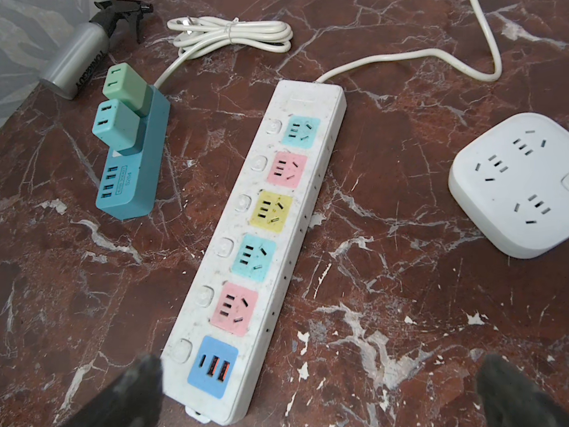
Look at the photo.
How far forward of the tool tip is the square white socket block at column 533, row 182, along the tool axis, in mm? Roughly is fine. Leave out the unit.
163
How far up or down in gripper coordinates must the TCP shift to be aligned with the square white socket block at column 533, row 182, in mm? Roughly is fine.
down 22
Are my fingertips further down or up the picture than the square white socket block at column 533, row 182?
down
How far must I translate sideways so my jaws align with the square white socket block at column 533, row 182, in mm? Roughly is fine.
right 175
